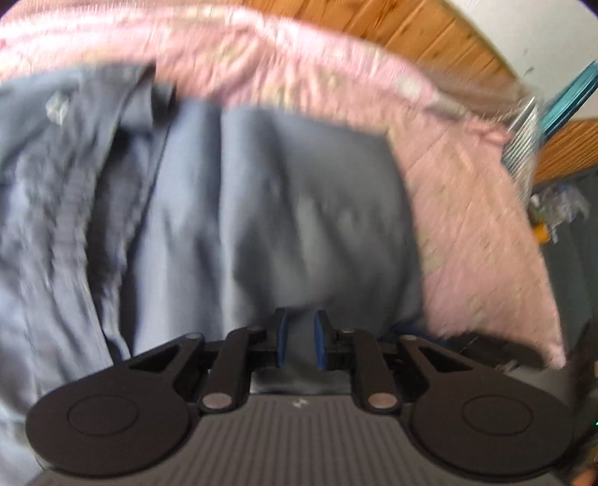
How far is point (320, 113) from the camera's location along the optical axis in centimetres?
30.5

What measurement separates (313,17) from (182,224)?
0.413 meters

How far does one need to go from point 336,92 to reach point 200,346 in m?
0.376

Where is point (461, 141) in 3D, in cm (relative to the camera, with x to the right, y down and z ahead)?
(35.8, -24.5, 50.9)

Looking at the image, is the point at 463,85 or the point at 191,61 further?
the point at 463,85

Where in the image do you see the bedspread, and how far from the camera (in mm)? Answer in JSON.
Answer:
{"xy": [467, 243], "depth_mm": 337}

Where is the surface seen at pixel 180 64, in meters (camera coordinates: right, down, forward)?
(-0.140, -0.216, 0.245)

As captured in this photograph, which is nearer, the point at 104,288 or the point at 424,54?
the point at 104,288

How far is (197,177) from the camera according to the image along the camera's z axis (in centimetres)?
18.7

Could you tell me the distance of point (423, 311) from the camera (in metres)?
0.244

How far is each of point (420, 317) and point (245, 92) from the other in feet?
0.967

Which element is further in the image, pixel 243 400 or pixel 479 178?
pixel 479 178

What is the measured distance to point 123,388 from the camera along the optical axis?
0.184ft

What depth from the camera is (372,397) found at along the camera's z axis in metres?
0.060

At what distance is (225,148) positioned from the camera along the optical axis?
0.208 meters

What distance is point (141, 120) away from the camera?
0.175 meters

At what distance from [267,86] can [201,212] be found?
20.2 centimetres

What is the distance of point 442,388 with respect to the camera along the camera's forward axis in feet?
0.198
